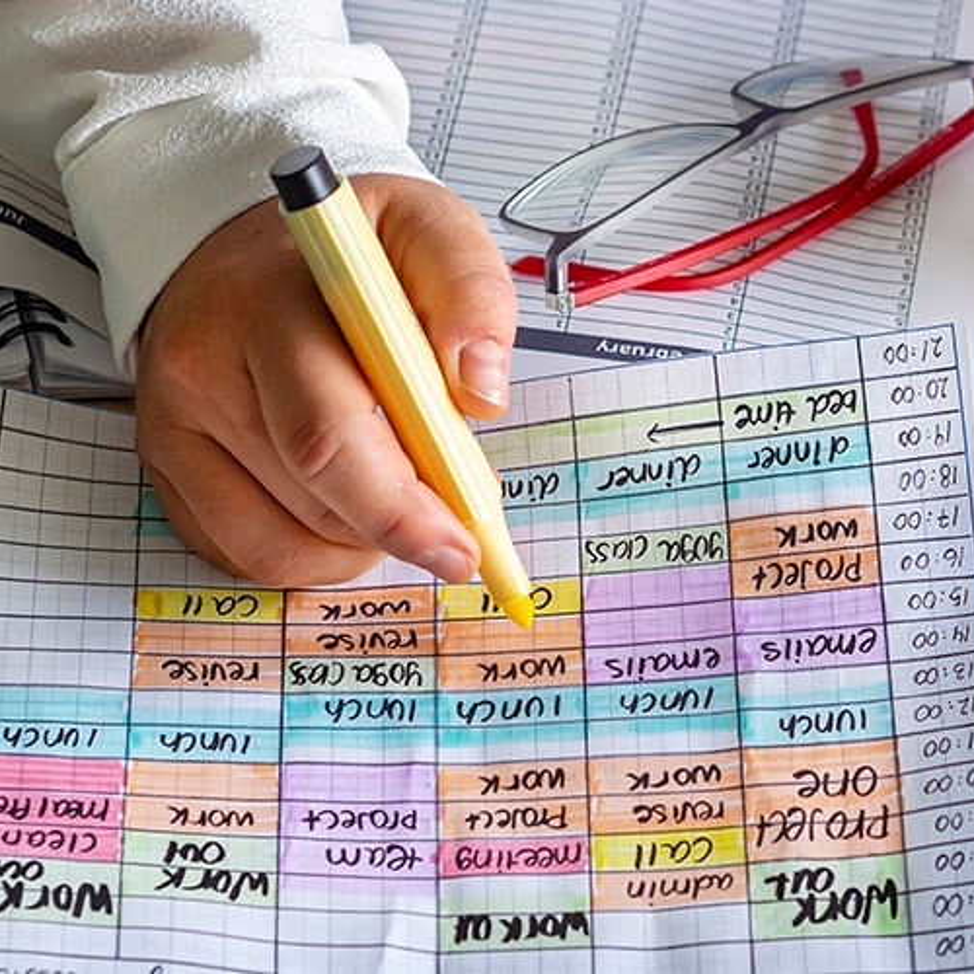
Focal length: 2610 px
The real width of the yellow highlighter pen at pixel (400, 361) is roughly 1.5 centimetres.
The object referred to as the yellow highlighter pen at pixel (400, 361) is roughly 11.4 centimetres long.
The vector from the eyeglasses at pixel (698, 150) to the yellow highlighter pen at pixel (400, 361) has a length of 17.8 centimetres.
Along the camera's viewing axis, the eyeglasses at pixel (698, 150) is 70.8 centimetres out.
